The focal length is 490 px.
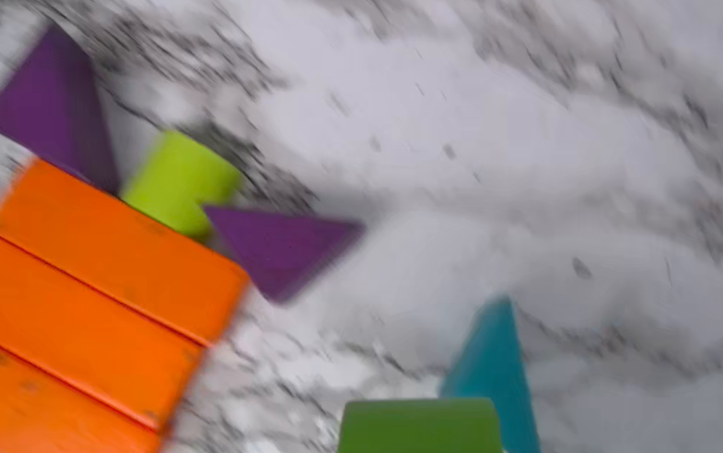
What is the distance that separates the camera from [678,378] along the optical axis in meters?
0.186

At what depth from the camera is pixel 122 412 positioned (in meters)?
0.176

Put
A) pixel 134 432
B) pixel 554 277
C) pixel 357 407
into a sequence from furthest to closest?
pixel 554 277, pixel 134 432, pixel 357 407

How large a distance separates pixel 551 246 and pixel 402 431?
0.443ft

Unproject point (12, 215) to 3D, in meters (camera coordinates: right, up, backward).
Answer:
(-0.122, 0.003, -0.191)

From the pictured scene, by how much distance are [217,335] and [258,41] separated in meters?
0.118

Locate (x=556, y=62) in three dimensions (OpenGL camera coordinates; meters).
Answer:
(0.090, 0.070, -0.217)

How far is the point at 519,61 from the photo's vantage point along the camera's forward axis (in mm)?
217

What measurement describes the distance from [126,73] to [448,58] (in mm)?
136

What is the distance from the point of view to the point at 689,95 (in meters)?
0.212

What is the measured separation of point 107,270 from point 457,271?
13.0 cm

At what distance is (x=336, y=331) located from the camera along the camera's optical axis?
194 mm

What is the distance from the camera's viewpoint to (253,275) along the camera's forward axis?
16.9 cm

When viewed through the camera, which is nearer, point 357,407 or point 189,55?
point 357,407

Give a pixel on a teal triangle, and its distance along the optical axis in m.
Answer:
(494,383), 0.159 m

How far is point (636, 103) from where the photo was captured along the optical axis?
0.696 ft

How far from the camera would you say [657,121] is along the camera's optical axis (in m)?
0.210

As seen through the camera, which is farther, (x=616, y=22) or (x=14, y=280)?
(x=616, y=22)
